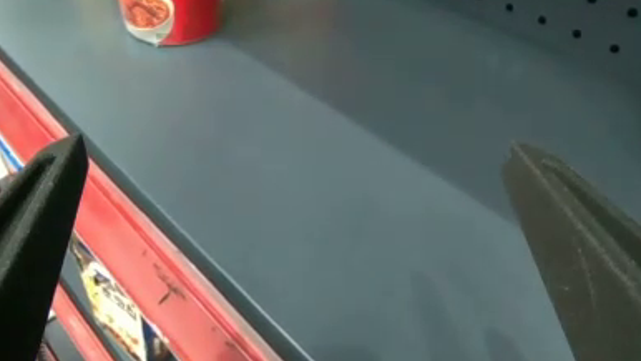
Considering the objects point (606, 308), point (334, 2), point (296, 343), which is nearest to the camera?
point (606, 308)

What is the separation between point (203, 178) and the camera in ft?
0.843

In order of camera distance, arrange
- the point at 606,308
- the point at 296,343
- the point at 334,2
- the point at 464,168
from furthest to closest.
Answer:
the point at 334,2 → the point at 464,168 → the point at 296,343 → the point at 606,308

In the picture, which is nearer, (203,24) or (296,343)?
(296,343)

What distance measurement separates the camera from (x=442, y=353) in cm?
21.3

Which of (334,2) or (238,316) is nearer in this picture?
(238,316)

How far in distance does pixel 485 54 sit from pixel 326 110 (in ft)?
0.433

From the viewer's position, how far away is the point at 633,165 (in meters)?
0.305

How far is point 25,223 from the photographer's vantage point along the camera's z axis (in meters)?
0.087

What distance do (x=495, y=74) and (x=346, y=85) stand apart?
3.86 inches

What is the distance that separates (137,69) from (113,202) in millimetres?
98

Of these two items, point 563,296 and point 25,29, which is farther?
point 25,29

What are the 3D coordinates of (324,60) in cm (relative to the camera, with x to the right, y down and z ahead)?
(0.2, -7.6, 34.5)

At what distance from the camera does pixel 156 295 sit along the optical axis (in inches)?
9.83

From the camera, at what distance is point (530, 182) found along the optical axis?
0.114 meters

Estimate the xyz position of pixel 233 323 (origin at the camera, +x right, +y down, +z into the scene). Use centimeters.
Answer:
(-3.5, 5.7, 21.7)

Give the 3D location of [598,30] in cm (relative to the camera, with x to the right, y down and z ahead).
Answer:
(17.4, -9.4, 36.1)

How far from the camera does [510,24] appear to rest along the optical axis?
397 mm

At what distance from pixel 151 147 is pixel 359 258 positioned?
118 millimetres

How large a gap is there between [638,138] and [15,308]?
12.97 inches

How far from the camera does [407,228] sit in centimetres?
24.9

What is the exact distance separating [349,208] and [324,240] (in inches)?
0.83

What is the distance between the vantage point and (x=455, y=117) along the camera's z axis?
0.309m
